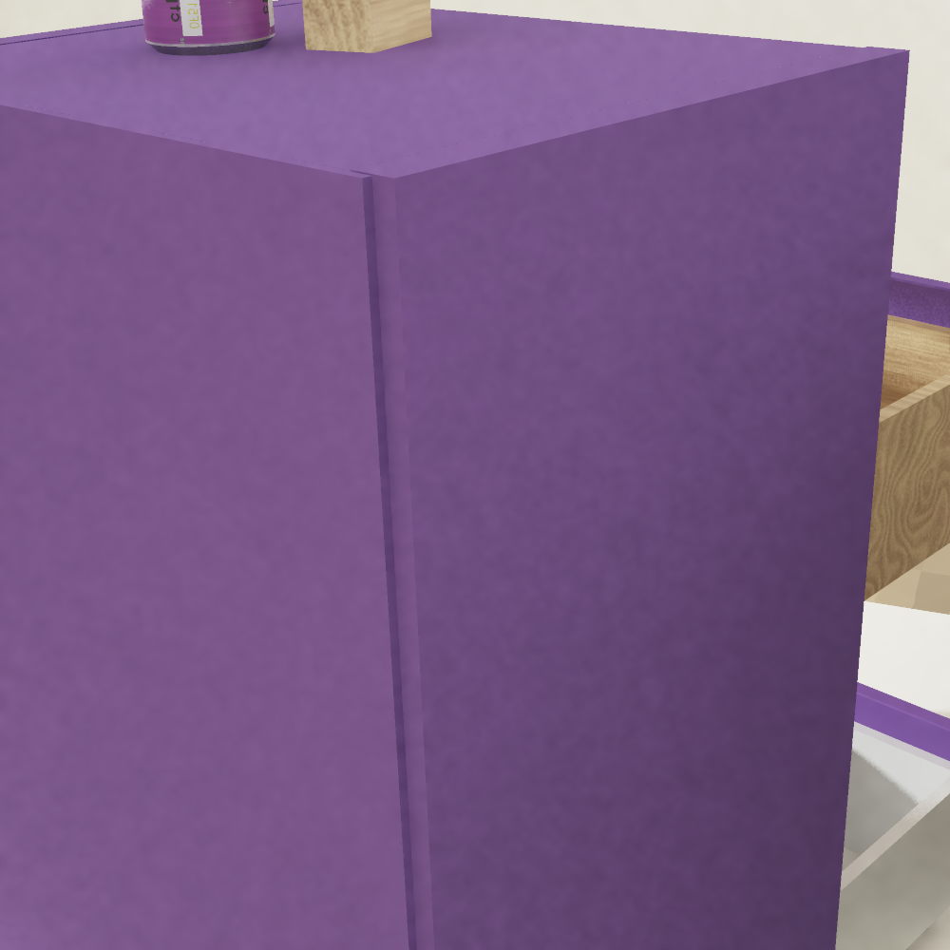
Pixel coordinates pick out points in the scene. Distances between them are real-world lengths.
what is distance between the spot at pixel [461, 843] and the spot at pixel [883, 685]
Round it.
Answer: 30 inches
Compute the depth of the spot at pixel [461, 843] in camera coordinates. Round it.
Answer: 19 inches
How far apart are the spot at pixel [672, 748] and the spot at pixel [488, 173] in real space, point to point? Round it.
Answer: 10 inches
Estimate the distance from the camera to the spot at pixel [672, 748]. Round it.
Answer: 23 inches
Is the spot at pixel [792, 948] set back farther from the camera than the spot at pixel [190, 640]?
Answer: yes
